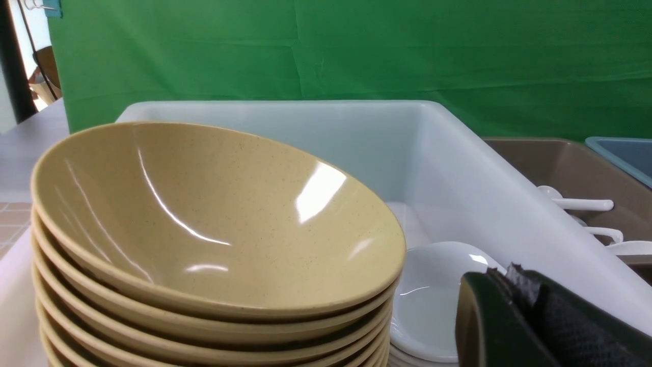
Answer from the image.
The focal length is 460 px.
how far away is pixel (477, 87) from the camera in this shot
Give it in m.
around 0.707m
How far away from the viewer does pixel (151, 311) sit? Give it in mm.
around 194mm
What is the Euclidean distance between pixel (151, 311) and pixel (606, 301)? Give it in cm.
around 28.8cm
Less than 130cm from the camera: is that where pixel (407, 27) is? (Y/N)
Y
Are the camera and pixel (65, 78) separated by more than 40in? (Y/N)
N
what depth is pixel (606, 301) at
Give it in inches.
around 12.2in
